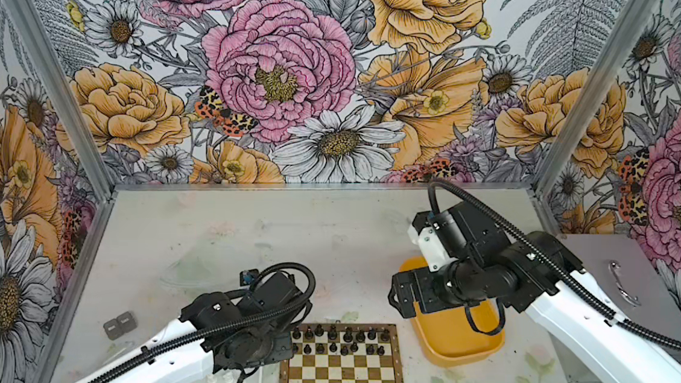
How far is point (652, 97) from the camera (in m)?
0.898
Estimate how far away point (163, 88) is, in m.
1.062
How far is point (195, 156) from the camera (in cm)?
121.8
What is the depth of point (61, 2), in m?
0.914
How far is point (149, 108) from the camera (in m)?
1.102
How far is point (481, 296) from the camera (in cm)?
58.4
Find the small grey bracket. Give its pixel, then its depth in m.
(125, 322), 0.962 m
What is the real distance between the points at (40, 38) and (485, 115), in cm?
100.8
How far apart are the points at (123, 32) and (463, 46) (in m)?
0.721
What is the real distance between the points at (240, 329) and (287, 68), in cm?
69.2
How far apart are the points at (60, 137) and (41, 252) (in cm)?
27.3
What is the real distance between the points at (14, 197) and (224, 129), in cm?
48.0
